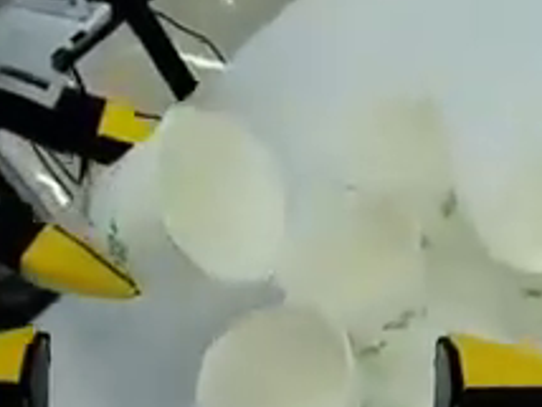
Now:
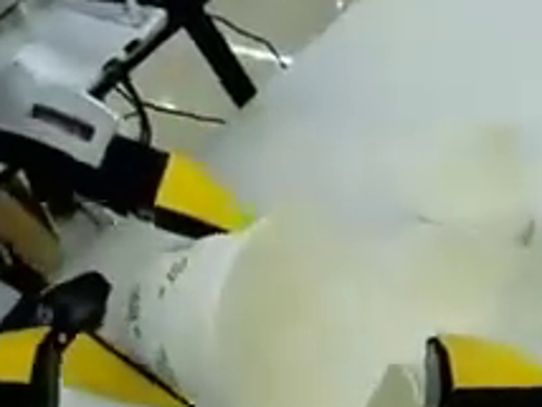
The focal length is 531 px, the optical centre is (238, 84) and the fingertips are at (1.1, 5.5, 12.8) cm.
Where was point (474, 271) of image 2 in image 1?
[401, 236]
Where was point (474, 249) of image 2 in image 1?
[400, 214]
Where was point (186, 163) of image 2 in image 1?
[119, 104]
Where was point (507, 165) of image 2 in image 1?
[432, 137]
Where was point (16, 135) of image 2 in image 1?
out of view
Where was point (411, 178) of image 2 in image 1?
[342, 150]
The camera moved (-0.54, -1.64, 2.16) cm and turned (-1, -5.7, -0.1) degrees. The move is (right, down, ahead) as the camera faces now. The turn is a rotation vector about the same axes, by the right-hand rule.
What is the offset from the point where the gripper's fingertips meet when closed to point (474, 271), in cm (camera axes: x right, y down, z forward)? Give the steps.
In image 1: (401, 236)
Lens distortion: too large to triangulate
Depth by eye ≈ 20.9 cm
Right of the camera ≈ 10.5 cm
Down from the camera ≈ 8.3 cm
Offset = (right, down, depth) - fingertips = (10.5, 8.3, 20.9) - (1.1, 5.5, 12.8) = (9.4, 2.8, 8.1) cm
Between the fingers? no
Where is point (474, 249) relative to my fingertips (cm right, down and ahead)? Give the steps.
In image 1: (400, 214)
Lens distortion: too large to triangulate
Depth by eye ≈ 21.5 cm
Right of the camera ≈ 10.6 cm
Down from the camera ≈ 7.4 cm
Offset = (right, down, depth) - fingertips = (10.6, 7.4, 21.5) - (1.1, 5.5, 12.8) = (9.5, 1.9, 8.7) cm
Between the fingers? no
